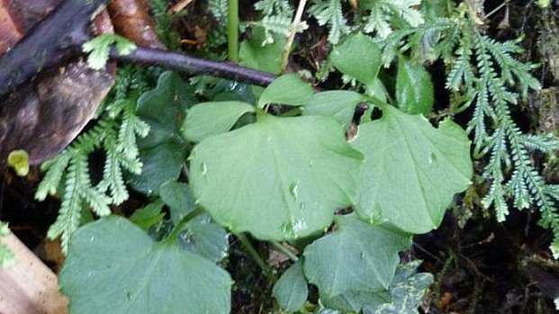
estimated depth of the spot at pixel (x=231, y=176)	11.0 inches
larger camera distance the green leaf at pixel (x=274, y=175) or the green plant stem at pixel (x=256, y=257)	The green plant stem
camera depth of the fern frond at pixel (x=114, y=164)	12.7 inches
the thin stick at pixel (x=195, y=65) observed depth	12.4 inches
